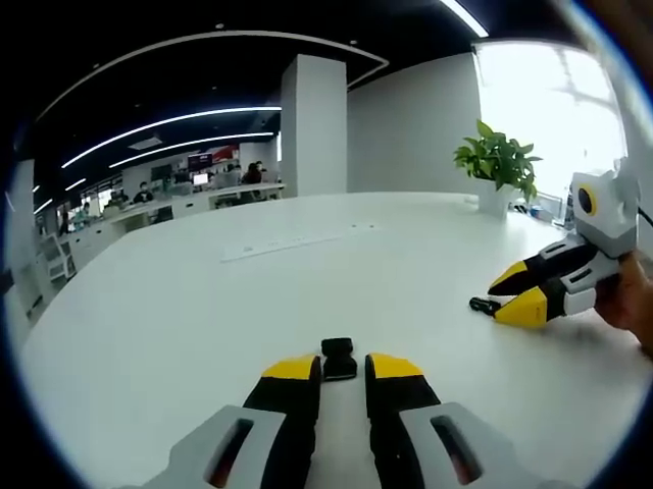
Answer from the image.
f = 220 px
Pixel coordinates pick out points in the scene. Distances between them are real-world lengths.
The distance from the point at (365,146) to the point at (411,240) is three thousand two hundred eighty-six millimetres.
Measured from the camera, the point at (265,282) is two hundred twenty-three millimetres away.
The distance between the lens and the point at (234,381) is one hundred six millimetres.
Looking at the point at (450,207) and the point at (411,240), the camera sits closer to the point at (411,240).
